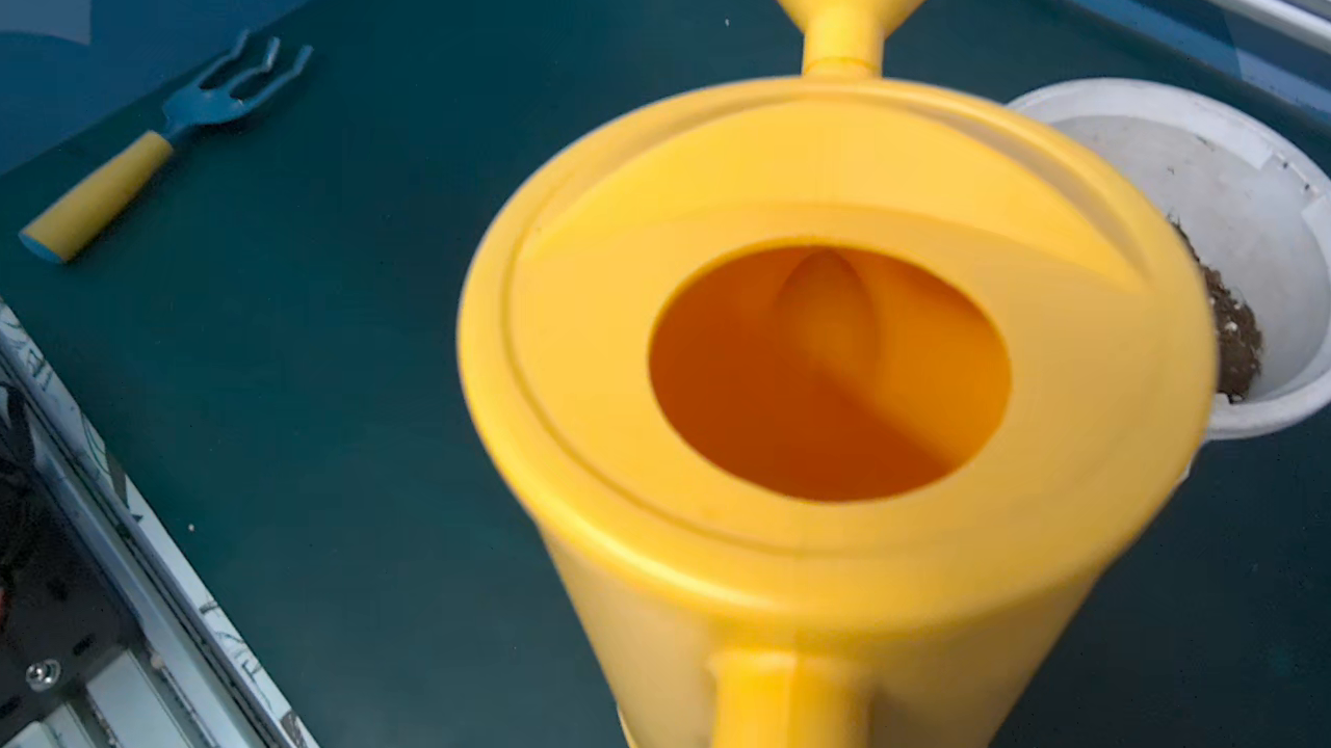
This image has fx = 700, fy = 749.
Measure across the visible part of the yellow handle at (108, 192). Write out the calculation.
Real span ~ 10.1 cm
Edge pixels: (45, 247), (168, 141)
Apparent span = sqrt((168 - 45)**2 + (247 - 141)**2) = 162 px
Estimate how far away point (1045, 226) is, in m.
0.095
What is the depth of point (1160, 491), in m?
0.070
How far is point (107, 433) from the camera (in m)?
0.405
